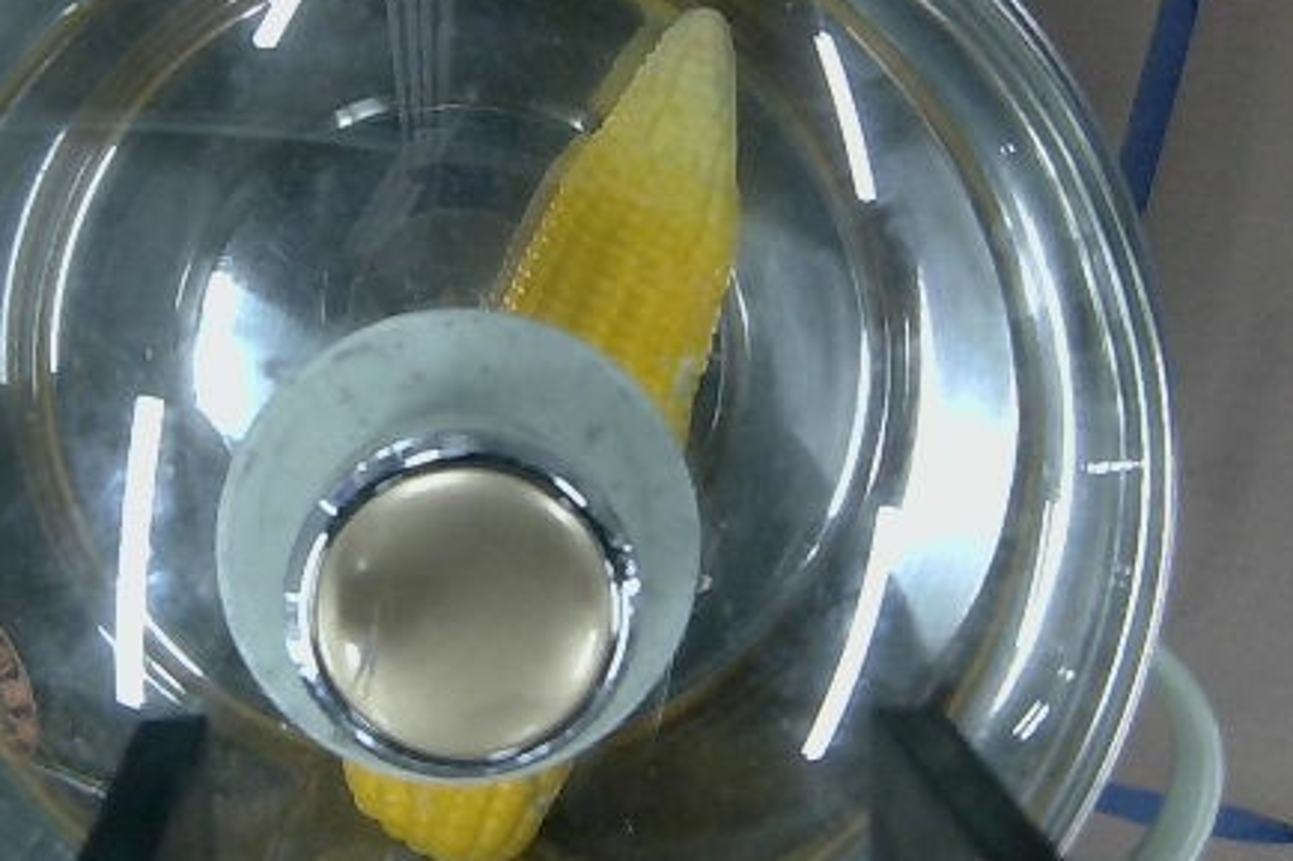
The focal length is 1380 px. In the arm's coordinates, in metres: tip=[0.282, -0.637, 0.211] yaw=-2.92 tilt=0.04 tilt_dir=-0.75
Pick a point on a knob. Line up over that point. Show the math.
Knob: at (469, 606)
Where the gripper would land: (532, 726)
Error right in the image ≈ -0.008 m
Error up in the image ≈ 0.016 m
Image right, in the arm's axes = (cos(yaw), sin(yaw)) = (cos(-2.92), sin(-2.92)) = (-0.976, -0.220)
Image up, in the arm's axes = (-sin(yaw), cos(yaw)) = (0.220, -0.976)
Move = error right × image right + error up × image up = -0.008 × (-0.976, -0.220) + 0.016 × (0.220, -0.976) = (0.011, -0.014) m
New position = tip + move = (0.282, -0.637) + (0.011, -0.014) = (0.293, -0.651) m
Distance to move = √(0.011² + (-0.014)²) = 0.018 m
Lined up before moving (within 0.02 m)? 0.018 < 0.02, so yes
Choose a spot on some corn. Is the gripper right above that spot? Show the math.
Corn: at (647, 224)
Where the gripper would land: (532, 726)
Error right in the image ≈ 0.028 m
Error up in the image ≈ 0.059 m
Image right, in the arm's axes = (cos(yaw), sin(yaw)) = (cos(-2.92), sin(-2.92)) = (-0.976, -0.220)
Image up, in the arm's axes = (-sin(yaw), cos(yaw)) = (0.220, -0.976)
Move = error right × image right + error up × image up = 0.028 × (-0.976, -0.220) + 0.059 × (0.220, -0.976) = (-0.014, -0.064) m
New position = tip + move = (0.282, -0.637) + (-0.014, -0.064) = (0.268, -0.701) m
Distance to move = √((-0.014)² + (-0.064)²) = 0.066 m
Lined up (within 0.02 m)? 0.066 ≥ 0.02, so no
